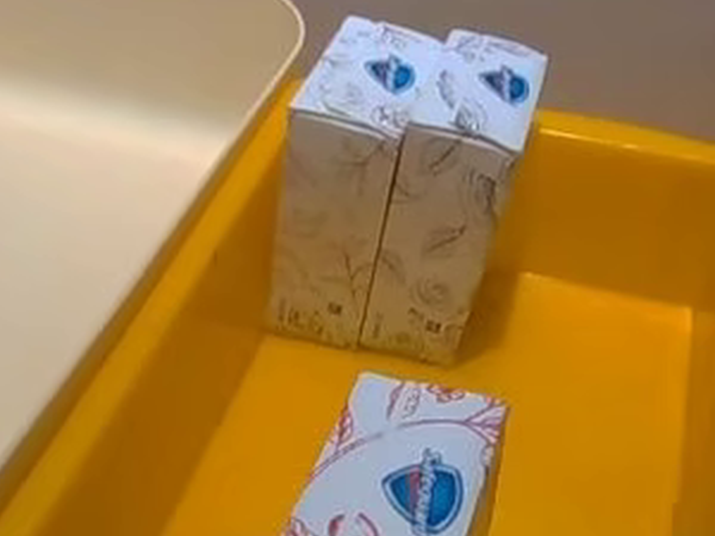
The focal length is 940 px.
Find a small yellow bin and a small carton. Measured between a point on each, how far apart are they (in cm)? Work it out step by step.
Small yellow bin: at (625, 318), depth ≈ 37.2 cm
Small carton: at (470, 120), depth ≈ 27.6 cm
Gap across the image ≈ 8.5 cm
Depth gap = 37.2 - 27.6 = 9.6 cm
Straight-line distance = sqrt(gap across the image^2 + depth gap^2) = sqrt(8.5^2 + 9.6^2) = 12.8 cm
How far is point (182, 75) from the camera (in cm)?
42.0
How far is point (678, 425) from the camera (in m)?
0.34
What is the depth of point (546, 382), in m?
0.35
